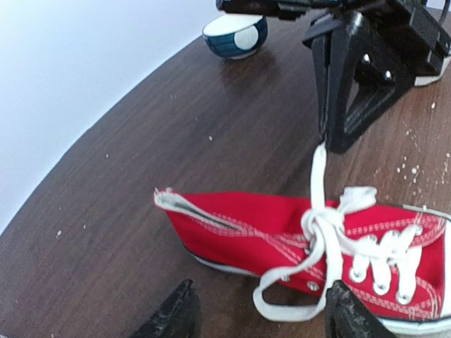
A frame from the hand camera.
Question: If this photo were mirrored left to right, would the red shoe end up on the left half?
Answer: yes

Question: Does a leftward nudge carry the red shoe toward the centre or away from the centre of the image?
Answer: toward the centre

